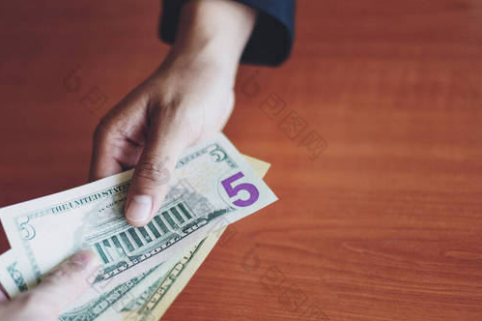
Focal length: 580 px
How much does the banknote seen at (x=123, y=244) measure along its longest side (cm)? No need to be exact. Reply in plain English. I'd say 15 cm.
Depth estimate for the banknote seen at (x=123, y=244), please. I need it in cm. No need to be exact. Reply in plain English. Approximately 33 cm.
